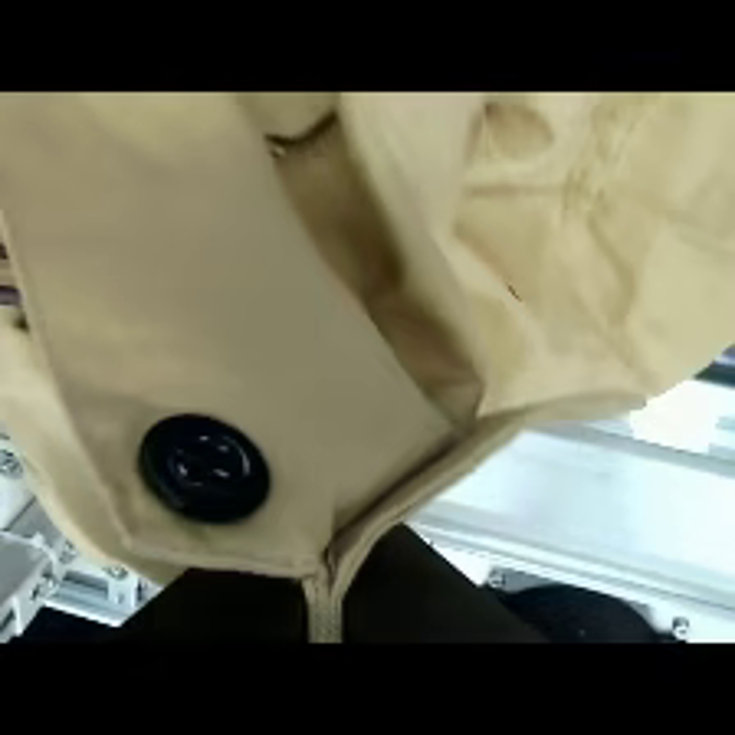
(1) Distance of the point at (611,605) from camera < 8.2 in?
Solution: No.
(2) Measure how far the point at (595,421) and the point at (710,392) are from each other.
Solution: ~2.1 in.
(3) How far does the camera sit from the point at (723,359)?
Solution: ~13.8 in.
(4) Given 10 in, is the point at (684,428) nearer the camera than that?
Solution: No.
(5) How far back from the lens is the point at (595,421)?
Solution: ~15.2 in.
(6) Report the depth value at the point at (661,480).
Solution: ~15.5 in.
(7) What's the distance to the point at (638,441) from the camera position?
Solution: ~15.2 in.
(8) Tell me how far it is between the point at (723,359) and the point at (661,480).
Solution: ~2.9 in.
